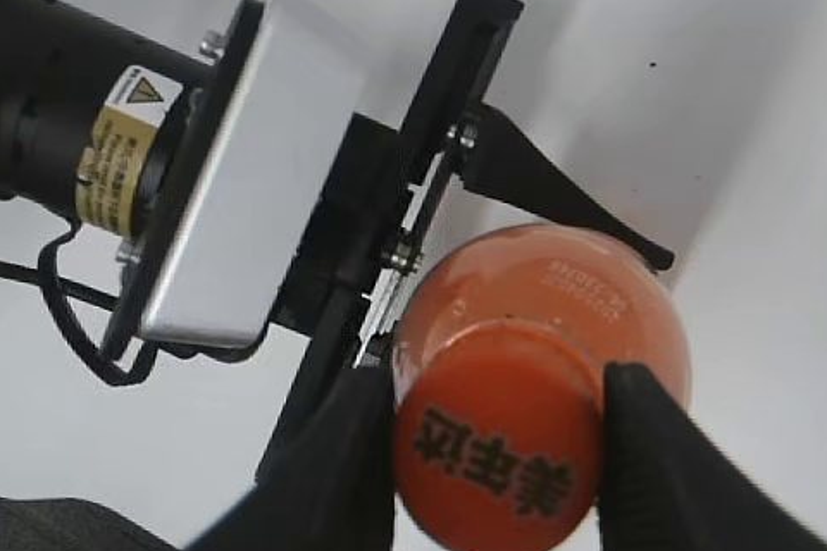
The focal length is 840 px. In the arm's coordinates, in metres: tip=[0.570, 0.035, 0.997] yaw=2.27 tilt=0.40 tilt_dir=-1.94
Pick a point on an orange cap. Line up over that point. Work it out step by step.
Orange cap: at (498, 460)
Spot straight below the gripper: (502, 431)
Error right in the image ≈ 0.002 m
Error up in the image ≈ -0.001 m
Image right, in the arm's axes = (cos(yaw), sin(yaw)) = (cos(2.27), sin(2.27)) = (-0.644, 0.765)
Image up, in the arm's axes = (-sin(yaw), cos(yaw)) = (-0.765, -0.644)
Move = error right × image right + error up × image up = 0.002 × (-0.644, 0.765) + (-0.001) × (-0.765, -0.644) = (-0.001, 0.002) m
Target = tip + move = (0.570, 0.035) + (-0.001, 0.002) = (0.569, 0.037) m
Length of the move = √((-0.001)² + 0.002²) = 0.002 m
Lined up before moving (within 0.02 m)? 0.002 < 0.02, so yes
